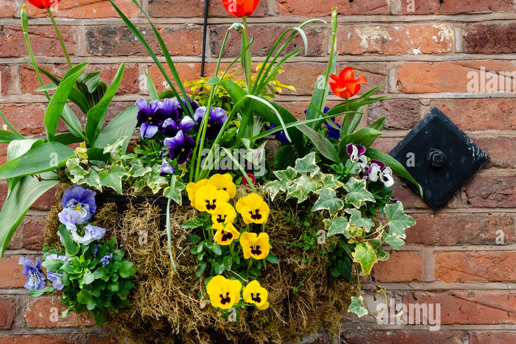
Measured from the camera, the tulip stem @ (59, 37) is 43 in away.
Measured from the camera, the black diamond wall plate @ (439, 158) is 50 in away.
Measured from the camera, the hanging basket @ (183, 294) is 41 in away.
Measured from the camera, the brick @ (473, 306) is 51 in away.
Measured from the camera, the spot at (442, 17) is 52 in away.
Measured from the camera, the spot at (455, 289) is 51 in away.
